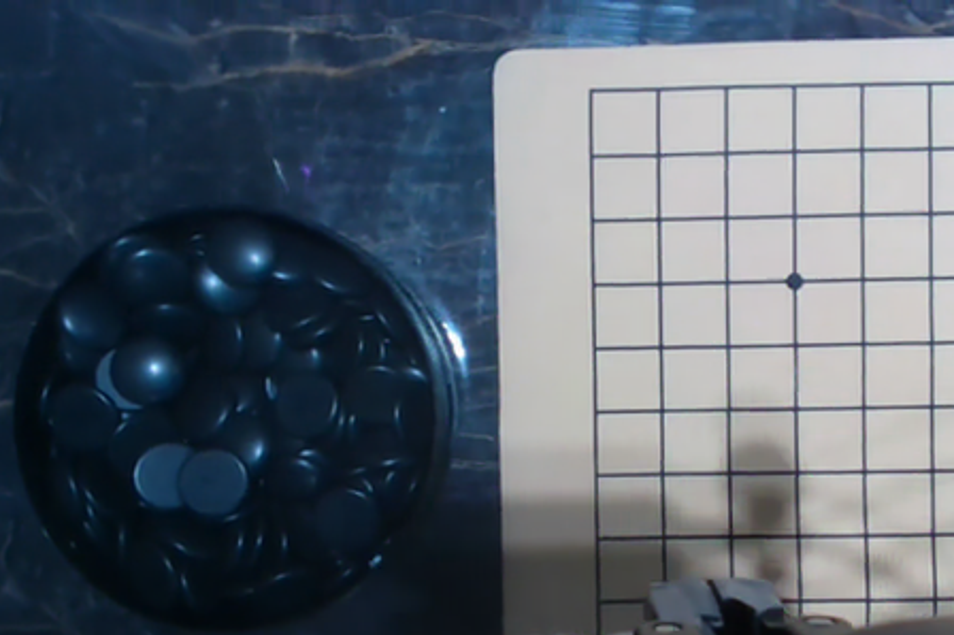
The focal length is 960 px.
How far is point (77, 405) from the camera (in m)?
0.292
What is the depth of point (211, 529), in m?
0.298
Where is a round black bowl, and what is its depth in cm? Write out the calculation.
Location: (422, 350)
Opposite edges: (100, 589), (348, 243)
Size in the image = √((348 - 100)² + (589 - 243)²) = 426 px
Physical size ≈ 13.0 cm
Depth = focal length · physical size / size in the image = 960 · 13.0 / 426 = 29.3 cm
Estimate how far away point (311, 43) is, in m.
0.339
